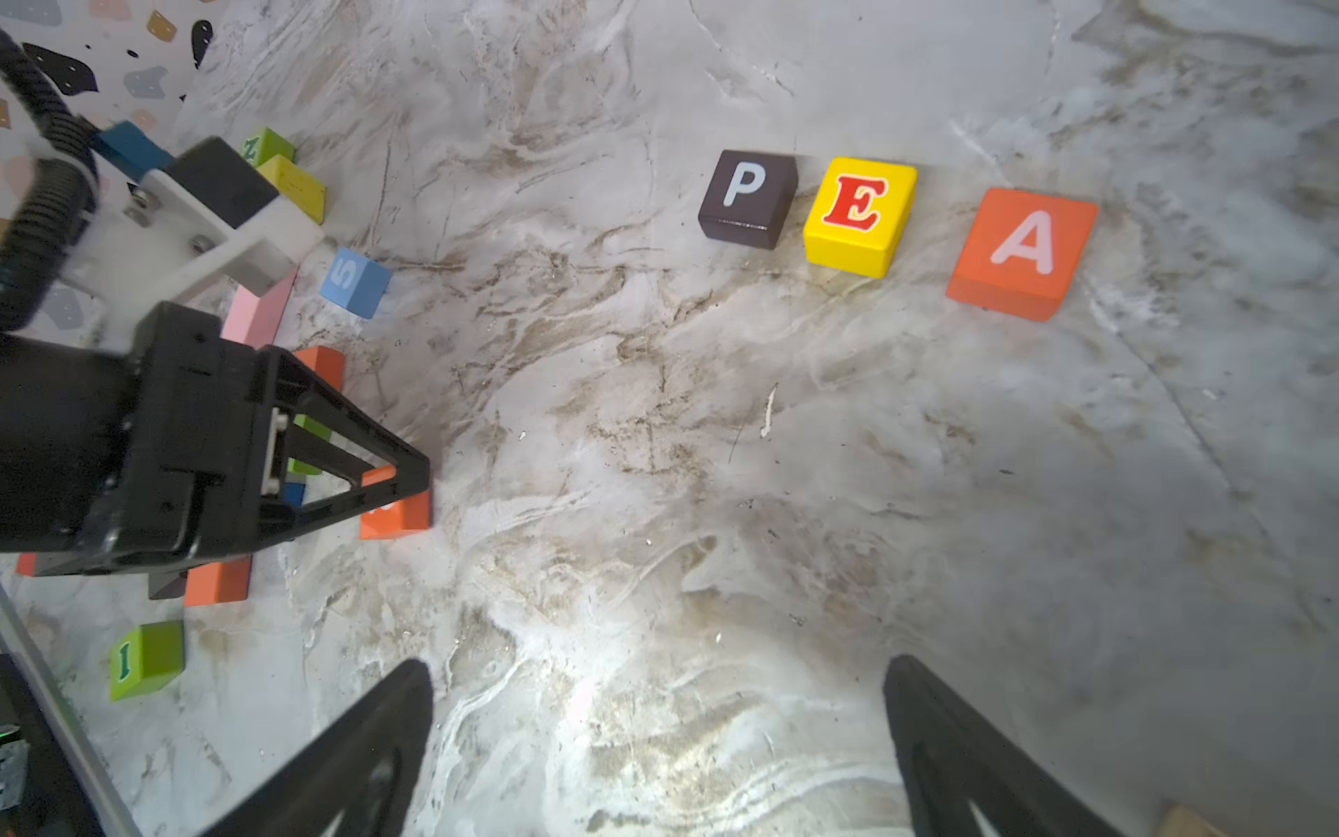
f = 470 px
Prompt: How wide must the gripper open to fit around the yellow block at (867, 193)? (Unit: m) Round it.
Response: 0.03

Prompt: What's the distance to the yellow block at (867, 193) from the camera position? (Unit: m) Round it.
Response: 0.16

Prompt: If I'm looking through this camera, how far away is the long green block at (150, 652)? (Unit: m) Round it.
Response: 0.26

